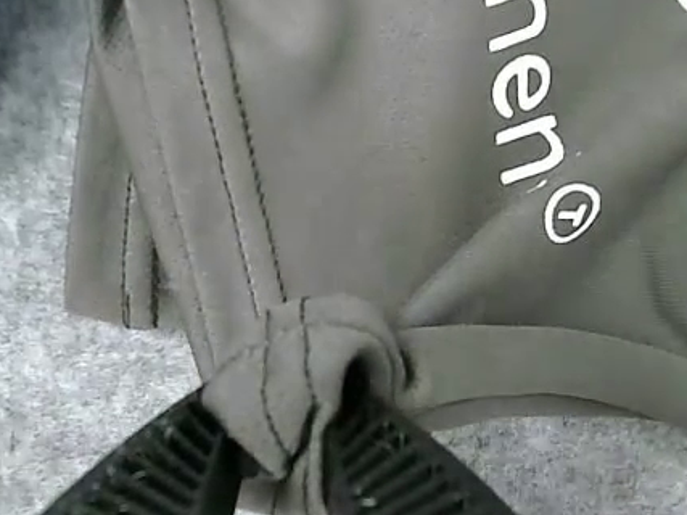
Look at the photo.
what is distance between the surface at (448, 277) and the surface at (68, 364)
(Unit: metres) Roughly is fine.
0.10 m.
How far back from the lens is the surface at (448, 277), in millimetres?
163 mm.
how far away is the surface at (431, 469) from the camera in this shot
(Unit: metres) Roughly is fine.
0.10 m.
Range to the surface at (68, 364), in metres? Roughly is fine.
0.18 m.
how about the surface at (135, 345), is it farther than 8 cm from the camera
Yes.
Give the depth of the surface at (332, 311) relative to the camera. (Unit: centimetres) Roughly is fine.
12 cm.
